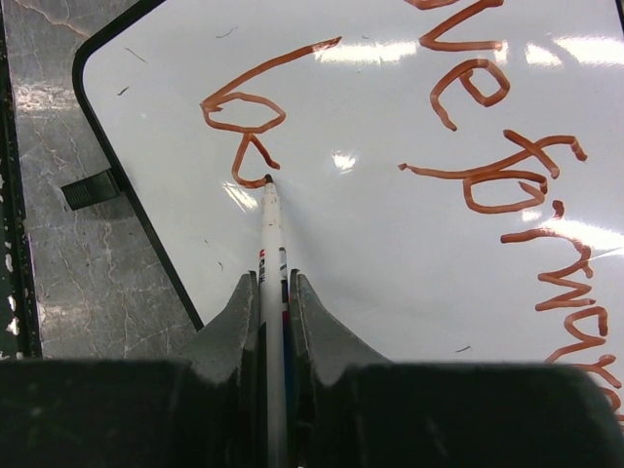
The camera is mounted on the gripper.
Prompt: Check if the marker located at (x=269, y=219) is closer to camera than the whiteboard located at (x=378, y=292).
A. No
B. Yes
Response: B

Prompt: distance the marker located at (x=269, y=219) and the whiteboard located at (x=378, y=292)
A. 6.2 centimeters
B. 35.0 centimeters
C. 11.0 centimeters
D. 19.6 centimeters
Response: A

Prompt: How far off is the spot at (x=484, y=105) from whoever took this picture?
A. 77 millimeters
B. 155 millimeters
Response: B

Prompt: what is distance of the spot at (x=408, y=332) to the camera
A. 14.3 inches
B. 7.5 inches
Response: B

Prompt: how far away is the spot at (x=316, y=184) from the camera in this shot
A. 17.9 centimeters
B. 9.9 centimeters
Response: A

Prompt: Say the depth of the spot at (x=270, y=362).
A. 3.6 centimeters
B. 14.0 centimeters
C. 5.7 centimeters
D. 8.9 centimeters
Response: D

